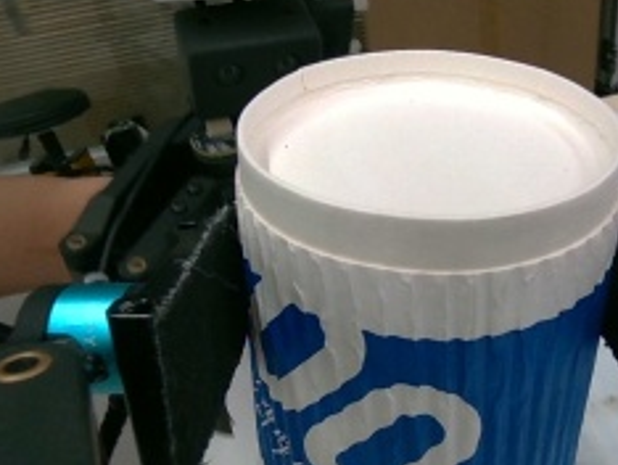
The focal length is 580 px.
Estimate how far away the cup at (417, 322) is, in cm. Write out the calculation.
Physical span ~ 5.3 cm
Edge pixels: (254, 322), (600, 322)
Span in the image = 600 - 254 = 346 px
Depth = focal length * physical span / span in the image = 580 * 5.3 / 346 = 8.9 cm
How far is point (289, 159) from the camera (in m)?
0.084
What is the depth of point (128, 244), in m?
0.164
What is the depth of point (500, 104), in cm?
10.0
